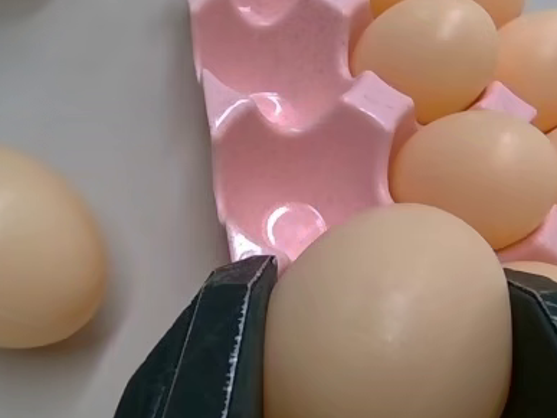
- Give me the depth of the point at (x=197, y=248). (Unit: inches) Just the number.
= 6.4
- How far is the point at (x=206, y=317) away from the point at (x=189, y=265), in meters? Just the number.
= 0.084
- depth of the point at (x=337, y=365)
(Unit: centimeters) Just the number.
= 7.4
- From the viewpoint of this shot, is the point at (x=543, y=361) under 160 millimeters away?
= yes
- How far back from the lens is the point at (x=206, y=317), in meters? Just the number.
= 0.076
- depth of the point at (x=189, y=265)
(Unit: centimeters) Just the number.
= 15.8
